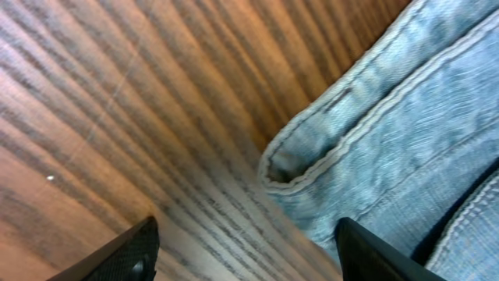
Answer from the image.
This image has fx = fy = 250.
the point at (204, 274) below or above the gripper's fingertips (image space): Below.
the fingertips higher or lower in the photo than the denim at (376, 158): Lower.
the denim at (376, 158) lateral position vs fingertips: 4.5 centimeters right.
